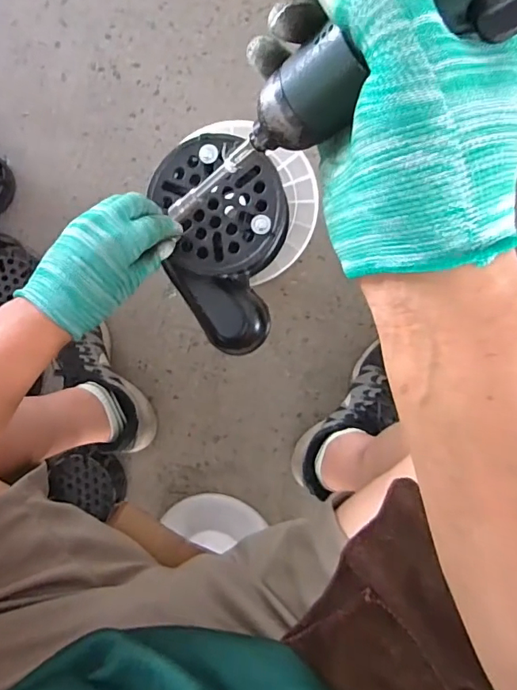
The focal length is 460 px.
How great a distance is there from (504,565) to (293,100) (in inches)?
8.77

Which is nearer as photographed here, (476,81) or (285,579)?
(476,81)

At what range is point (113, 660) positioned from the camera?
311mm

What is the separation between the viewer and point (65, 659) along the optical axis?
32.4 centimetres

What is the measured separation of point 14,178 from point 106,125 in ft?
0.622

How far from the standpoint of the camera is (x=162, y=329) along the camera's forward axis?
2.492 feet

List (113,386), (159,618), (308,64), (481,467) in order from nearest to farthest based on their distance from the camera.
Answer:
1. (308,64)
2. (481,467)
3. (159,618)
4. (113,386)

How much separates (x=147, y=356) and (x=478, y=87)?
2.204 feet

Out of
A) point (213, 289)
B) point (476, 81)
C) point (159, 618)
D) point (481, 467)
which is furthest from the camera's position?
point (213, 289)

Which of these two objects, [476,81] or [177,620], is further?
[177,620]

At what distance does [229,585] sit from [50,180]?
67.4cm

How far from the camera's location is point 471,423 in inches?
8.11

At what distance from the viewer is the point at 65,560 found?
1.405 feet

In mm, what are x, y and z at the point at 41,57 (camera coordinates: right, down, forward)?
(-383, -506, 710)

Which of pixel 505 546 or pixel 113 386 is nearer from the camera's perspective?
pixel 505 546

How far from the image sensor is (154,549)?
548mm

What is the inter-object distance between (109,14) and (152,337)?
558mm

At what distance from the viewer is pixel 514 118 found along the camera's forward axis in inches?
6.54

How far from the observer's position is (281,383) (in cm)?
75.6

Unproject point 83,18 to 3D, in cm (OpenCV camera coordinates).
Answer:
(-30.0, -56.1, 69.3)

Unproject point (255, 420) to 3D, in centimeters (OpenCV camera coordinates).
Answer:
(-1.2, 11.8, 76.6)

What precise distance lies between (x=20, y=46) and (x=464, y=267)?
2.886ft

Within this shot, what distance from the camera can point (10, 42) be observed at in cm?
70.5
